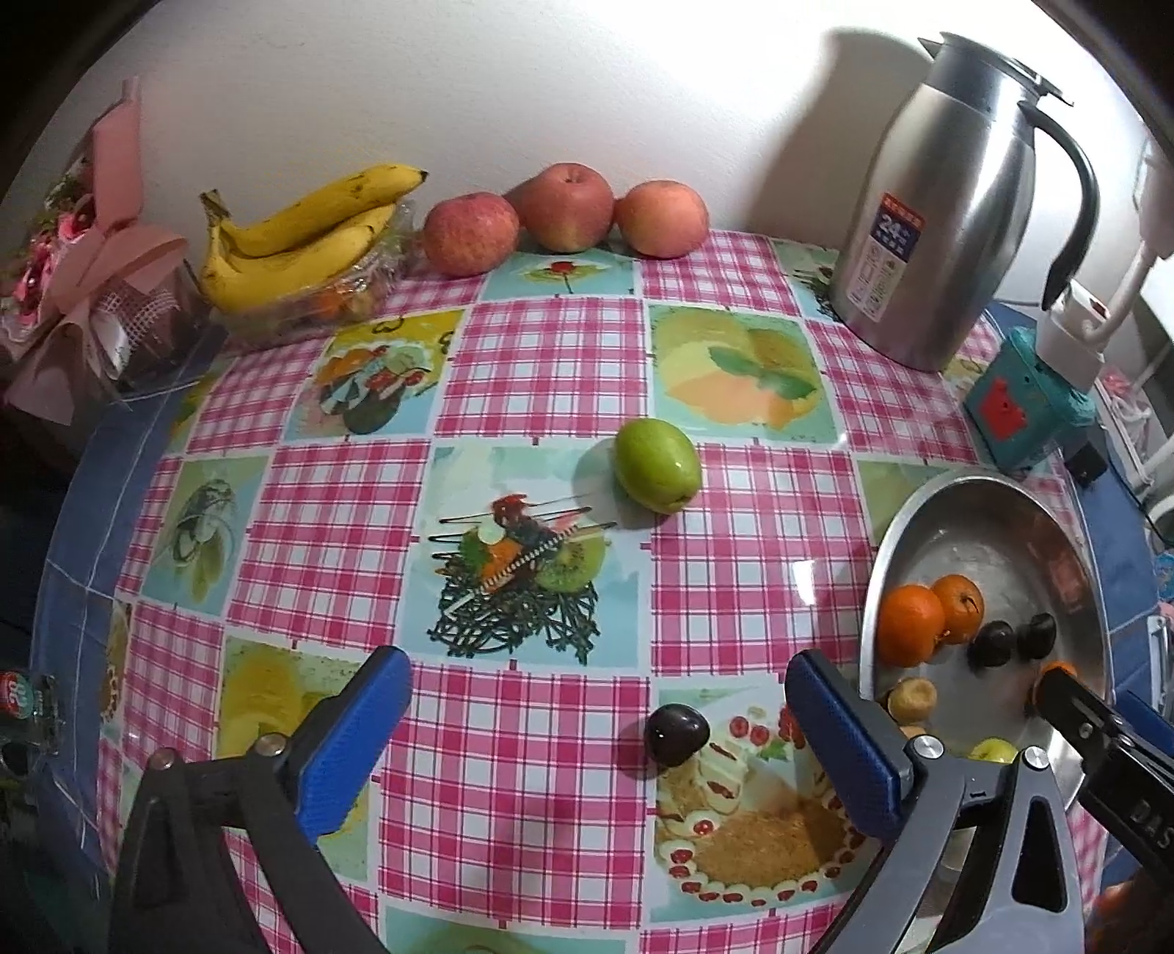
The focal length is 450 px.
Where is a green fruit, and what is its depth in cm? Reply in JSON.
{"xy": [658, 463], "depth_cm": 19.9}
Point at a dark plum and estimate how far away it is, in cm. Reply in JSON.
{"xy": [676, 734], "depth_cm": 16.1}
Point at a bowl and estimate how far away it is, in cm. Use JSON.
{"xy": [947, 506], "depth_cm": 19.8}
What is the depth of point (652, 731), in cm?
16.5
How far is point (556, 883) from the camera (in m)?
0.149
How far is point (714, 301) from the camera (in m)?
0.294
